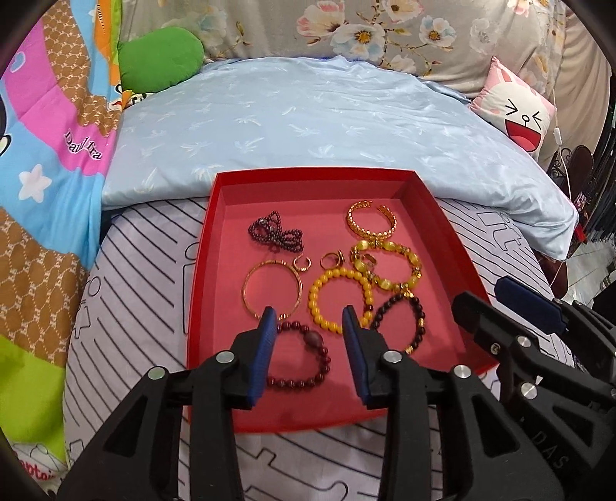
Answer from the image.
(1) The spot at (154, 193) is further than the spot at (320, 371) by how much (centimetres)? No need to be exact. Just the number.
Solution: 8
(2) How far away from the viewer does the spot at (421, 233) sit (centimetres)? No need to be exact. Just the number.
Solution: 26
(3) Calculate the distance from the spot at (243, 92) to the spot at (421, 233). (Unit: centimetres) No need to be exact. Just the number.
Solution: 49
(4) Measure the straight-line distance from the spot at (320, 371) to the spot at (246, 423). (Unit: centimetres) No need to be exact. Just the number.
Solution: 7
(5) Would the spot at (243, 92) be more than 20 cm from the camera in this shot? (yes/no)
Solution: Yes
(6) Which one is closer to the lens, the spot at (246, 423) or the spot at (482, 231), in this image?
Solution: spot at (246, 423)
